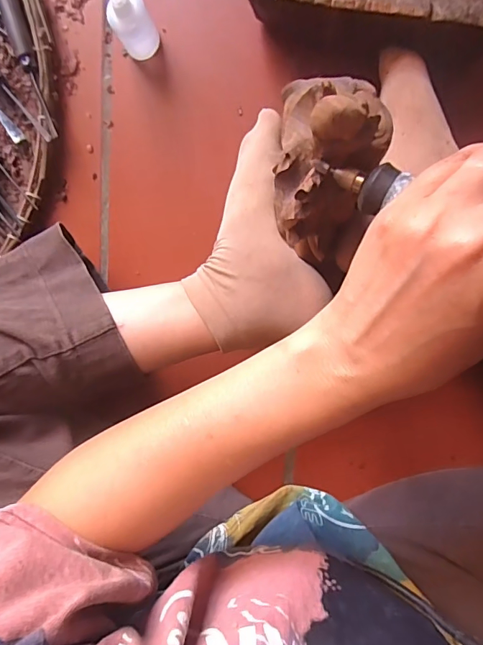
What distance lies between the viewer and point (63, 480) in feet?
0.776

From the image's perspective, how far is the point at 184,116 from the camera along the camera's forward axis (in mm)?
454

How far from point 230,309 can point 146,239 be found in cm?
16.8

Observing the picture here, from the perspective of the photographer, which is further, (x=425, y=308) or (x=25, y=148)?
(x=25, y=148)

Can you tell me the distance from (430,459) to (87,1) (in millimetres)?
591

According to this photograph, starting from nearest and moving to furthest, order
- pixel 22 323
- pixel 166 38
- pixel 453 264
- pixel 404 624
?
pixel 453 264 < pixel 404 624 < pixel 22 323 < pixel 166 38

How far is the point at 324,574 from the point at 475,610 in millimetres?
144

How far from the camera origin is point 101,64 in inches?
17.92

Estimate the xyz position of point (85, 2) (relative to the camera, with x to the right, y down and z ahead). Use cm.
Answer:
(-15.9, -32.5, 45.0)

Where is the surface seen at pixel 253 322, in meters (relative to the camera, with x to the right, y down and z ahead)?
(0.009, 0.000, 0.355)

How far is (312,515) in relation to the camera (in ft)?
1.185

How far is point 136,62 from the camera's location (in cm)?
45.3

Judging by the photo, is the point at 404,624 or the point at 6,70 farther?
the point at 6,70

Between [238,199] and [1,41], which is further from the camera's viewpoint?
[1,41]

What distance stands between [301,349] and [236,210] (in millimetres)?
201

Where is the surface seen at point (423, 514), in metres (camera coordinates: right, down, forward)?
(0.154, 0.163, 0.366)

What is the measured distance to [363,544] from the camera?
0.343 metres

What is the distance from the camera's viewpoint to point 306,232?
0.277 m

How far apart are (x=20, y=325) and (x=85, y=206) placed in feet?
0.591

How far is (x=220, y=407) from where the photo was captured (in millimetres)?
216

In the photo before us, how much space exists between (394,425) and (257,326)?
215mm

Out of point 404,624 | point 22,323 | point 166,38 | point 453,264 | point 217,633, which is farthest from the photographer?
point 166,38

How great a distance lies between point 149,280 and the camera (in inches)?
18.65
